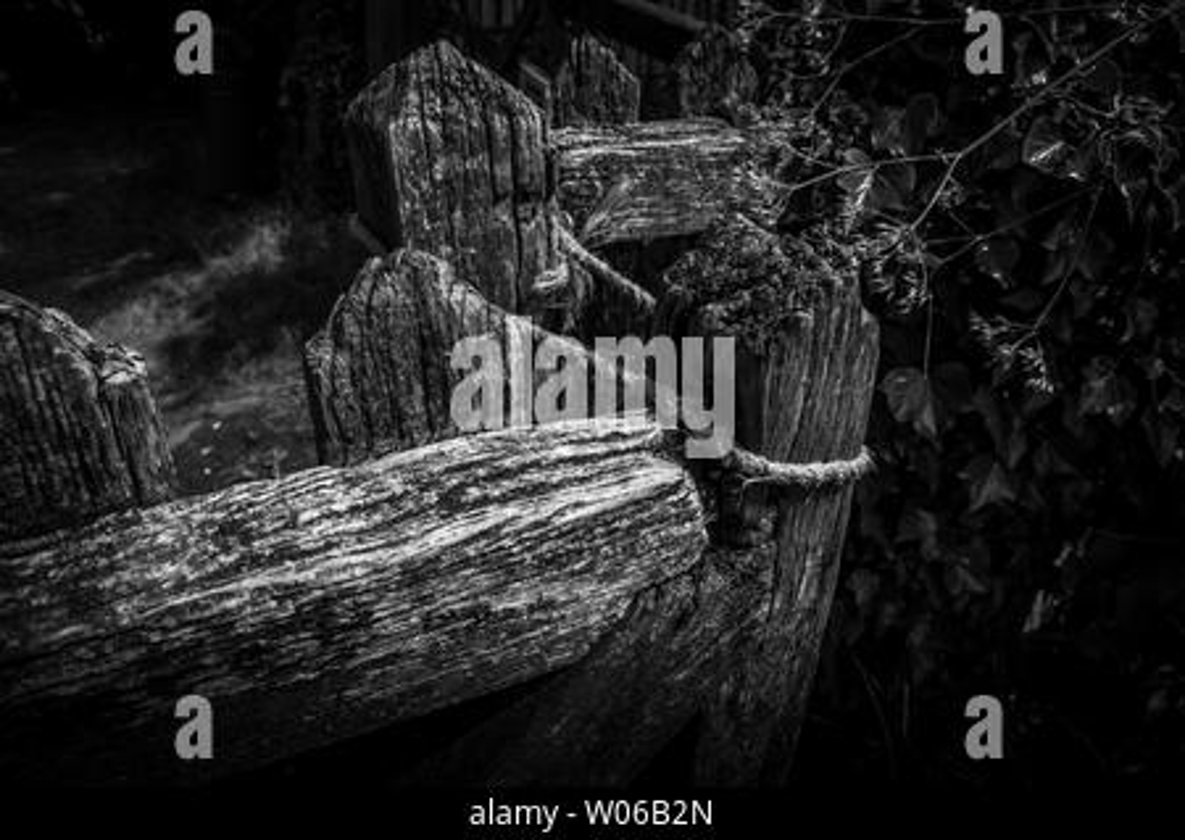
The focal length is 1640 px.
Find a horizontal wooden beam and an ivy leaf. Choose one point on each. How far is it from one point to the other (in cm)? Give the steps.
Horizontal wooden beam: at (664, 177), depth ≈ 133.9 cm
Ivy leaf: at (912, 401), depth ≈ 138.6 cm
Offset across the image ≈ 27.9 cm
Depth offset = 138.6 - 133.9 = 4.7 cm
Distance = √(offset across the image² + depth offset²) = √(27.9² + 4.7²) = 28.3 cm
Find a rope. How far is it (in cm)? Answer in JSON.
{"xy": [775, 467], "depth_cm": 107.2}
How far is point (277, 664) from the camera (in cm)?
94.4
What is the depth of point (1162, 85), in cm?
129.4
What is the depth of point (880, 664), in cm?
158.1
